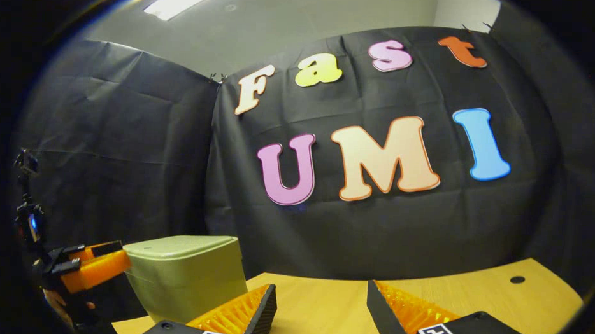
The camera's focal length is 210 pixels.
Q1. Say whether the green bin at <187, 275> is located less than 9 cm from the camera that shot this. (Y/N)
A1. N

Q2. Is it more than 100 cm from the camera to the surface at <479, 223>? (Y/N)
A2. N

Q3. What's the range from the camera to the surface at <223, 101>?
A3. 121.6 cm

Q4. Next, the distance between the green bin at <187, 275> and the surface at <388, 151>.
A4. 70.1 cm

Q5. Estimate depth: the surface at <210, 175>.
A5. 109.8 cm

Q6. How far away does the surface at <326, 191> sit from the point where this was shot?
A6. 77.8 cm

